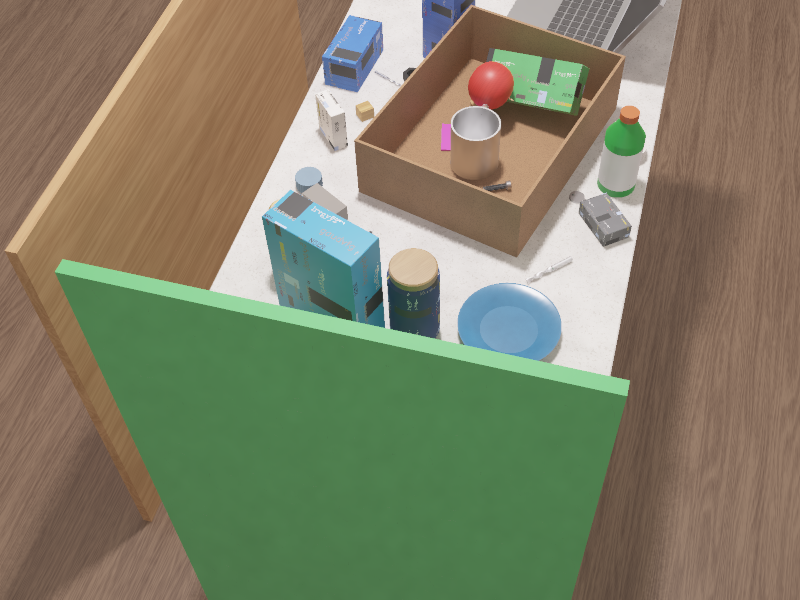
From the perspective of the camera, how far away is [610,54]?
5.831 feet

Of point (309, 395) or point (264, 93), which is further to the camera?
point (264, 93)

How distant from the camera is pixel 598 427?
1.126m

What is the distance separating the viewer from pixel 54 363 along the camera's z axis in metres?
2.474

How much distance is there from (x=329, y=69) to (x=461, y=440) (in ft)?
2.979

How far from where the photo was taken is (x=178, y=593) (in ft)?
6.946

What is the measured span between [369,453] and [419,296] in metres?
0.249

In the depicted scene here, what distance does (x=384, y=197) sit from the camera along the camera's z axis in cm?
173.1

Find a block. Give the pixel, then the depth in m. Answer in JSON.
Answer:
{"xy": [365, 111], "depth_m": 1.847}

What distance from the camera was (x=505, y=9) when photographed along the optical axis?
2.048 metres

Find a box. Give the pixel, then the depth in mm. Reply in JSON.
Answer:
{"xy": [323, 261], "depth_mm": 1396}

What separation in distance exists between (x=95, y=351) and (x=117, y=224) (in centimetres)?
52.5

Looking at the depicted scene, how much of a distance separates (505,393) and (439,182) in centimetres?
58.0

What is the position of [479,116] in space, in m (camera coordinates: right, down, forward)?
(0.135, -0.311, 1.749)

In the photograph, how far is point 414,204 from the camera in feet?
5.580

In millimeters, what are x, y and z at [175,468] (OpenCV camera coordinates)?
(-334, 251, 1534)

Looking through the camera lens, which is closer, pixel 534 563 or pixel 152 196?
pixel 534 563

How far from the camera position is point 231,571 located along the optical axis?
182.1cm

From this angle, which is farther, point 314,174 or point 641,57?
point 641,57
